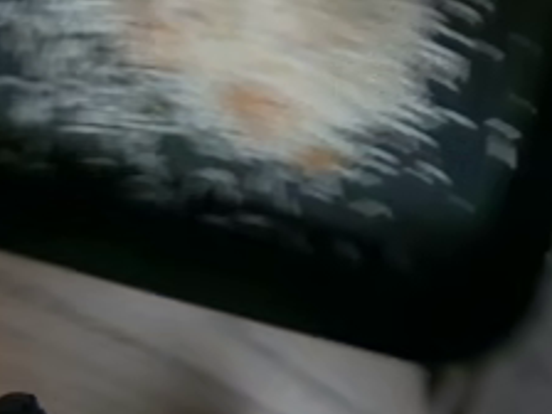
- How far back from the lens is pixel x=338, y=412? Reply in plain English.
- Pixel x=338, y=412 is at a depth of 0.264 metres.
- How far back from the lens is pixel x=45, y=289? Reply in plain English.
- Pixel x=45, y=289 is at a depth of 0.258 metres.
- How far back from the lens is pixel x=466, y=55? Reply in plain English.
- Pixel x=466, y=55 is at a depth of 0.225 metres.
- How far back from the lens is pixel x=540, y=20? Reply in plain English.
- Pixel x=540, y=20 is at a depth of 0.220 metres.
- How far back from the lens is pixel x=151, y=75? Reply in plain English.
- Pixel x=151, y=75 is at a depth of 0.231 metres.
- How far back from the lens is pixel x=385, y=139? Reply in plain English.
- Pixel x=385, y=139 is at a depth of 0.233 metres.
